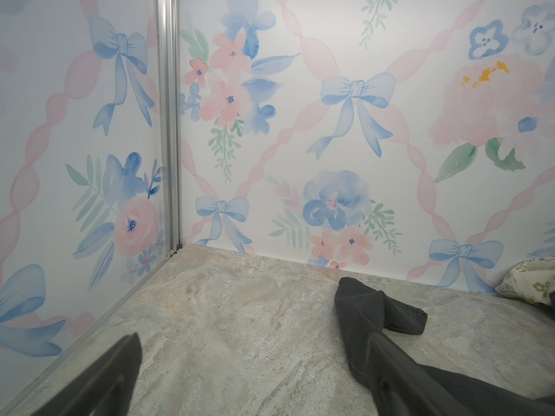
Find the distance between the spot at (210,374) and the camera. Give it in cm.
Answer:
27.7 cm
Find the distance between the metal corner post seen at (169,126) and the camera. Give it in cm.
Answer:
51.1 cm
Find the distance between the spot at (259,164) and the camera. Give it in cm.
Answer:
55.3 cm
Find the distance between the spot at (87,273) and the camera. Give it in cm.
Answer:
34.7 cm
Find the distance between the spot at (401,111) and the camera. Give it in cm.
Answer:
51.2 cm
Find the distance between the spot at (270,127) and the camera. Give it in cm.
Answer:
53.2 cm
